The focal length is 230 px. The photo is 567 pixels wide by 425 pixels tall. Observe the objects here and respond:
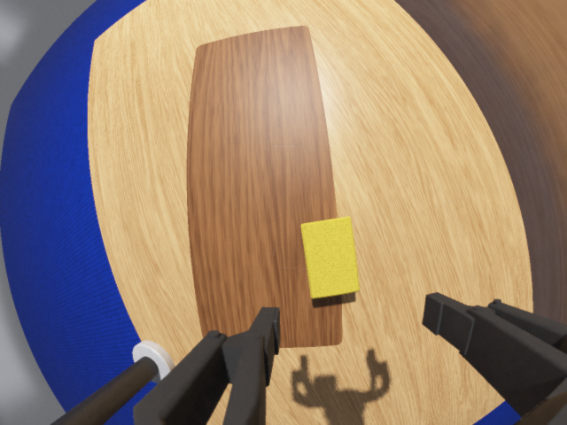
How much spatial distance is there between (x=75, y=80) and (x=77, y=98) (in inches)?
14.70

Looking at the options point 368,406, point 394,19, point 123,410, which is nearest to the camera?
point 368,406

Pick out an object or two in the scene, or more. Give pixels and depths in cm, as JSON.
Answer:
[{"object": "sponge", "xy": [330, 257], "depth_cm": 26.0}]

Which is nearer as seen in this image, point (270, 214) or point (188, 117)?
point (270, 214)

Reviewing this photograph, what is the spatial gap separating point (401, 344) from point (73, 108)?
2721mm

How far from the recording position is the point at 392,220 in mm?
288

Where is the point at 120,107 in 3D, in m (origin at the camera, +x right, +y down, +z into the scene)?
(-0.339, -0.218, 0.355)

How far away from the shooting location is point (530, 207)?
1.041 ft

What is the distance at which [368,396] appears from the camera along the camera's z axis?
276 mm

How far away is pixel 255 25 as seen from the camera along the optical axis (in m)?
0.329

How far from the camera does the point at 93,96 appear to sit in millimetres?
373

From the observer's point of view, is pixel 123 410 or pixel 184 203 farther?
pixel 123 410

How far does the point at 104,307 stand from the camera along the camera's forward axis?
1.200 metres

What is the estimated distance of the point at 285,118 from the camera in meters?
0.312

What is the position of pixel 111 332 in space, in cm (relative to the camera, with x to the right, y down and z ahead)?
(-127.4, 88.8, 118.9)

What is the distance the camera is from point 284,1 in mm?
326

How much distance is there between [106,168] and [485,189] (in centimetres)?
68.4

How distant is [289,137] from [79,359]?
8.770ft
